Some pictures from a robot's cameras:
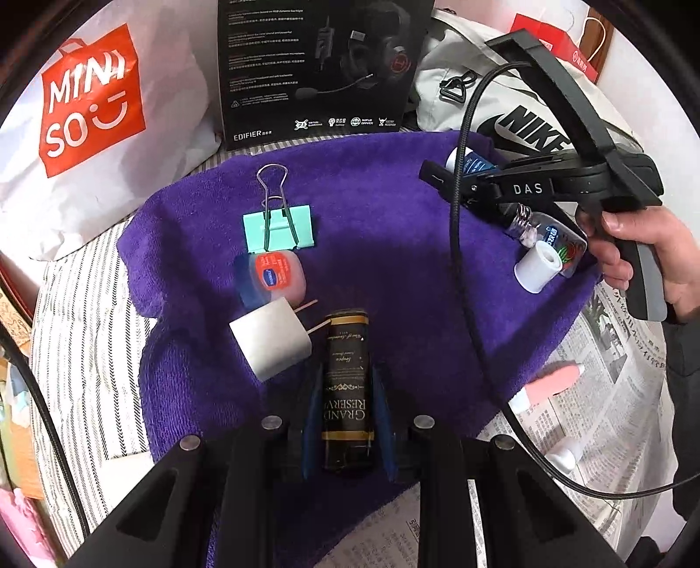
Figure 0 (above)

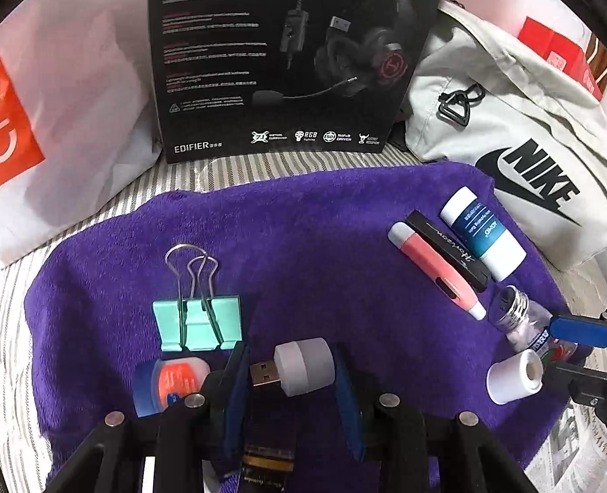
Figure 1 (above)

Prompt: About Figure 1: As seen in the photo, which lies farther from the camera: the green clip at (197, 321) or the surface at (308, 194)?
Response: The surface at (308, 194).

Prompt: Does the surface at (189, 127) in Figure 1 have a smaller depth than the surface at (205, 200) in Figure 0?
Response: No.

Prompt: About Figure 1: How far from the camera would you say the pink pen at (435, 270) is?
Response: About 16.2 centimeters.

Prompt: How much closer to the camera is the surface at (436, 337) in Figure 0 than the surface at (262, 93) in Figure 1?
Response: 3.6 centimeters.

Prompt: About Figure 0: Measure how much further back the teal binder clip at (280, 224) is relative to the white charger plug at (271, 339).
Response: About 4.5 centimeters.

